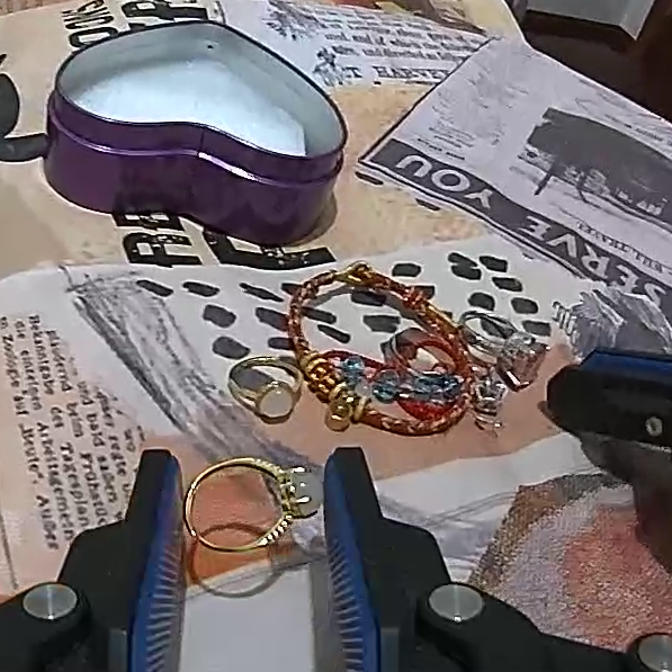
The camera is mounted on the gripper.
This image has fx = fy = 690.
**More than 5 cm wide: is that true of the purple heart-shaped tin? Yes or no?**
Yes.

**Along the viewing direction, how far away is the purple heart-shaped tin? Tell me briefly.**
Depth: 20.8 cm.

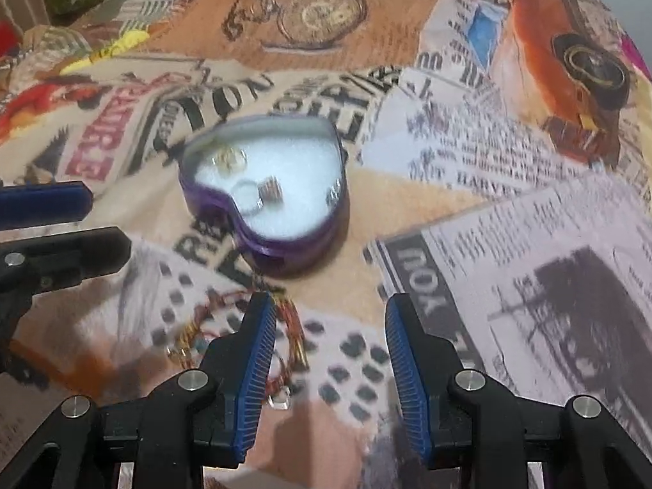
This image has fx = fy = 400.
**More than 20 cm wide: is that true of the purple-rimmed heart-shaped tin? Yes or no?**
No.

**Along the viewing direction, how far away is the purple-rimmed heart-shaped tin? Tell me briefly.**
Depth: 22.6 cm.

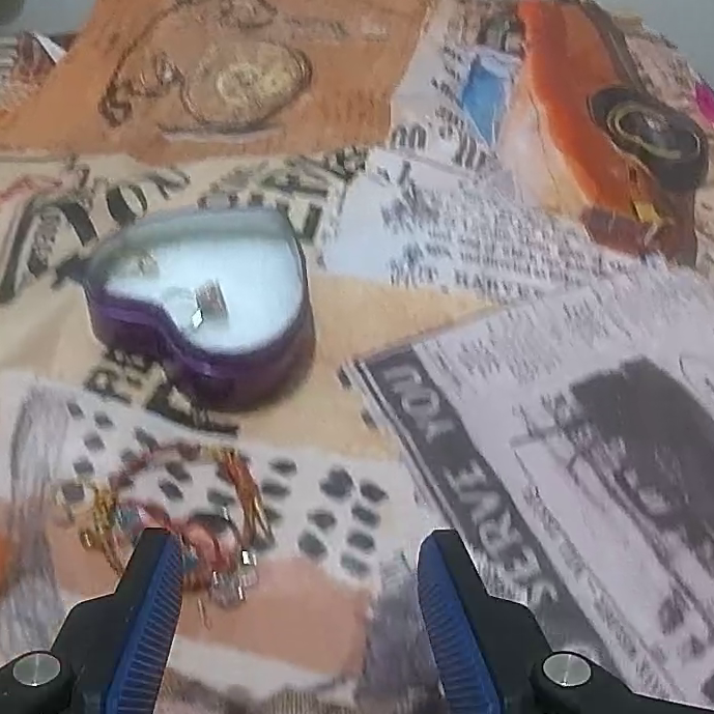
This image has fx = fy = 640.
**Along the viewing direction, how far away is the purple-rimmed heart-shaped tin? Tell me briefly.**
Depth: 26.4 cm.

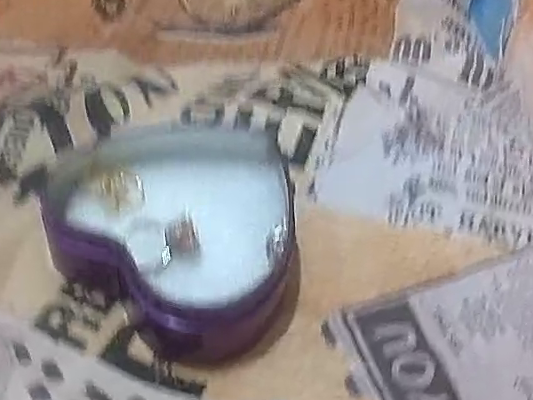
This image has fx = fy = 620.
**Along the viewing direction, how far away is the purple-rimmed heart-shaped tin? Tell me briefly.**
Depth: 24.8 cm.

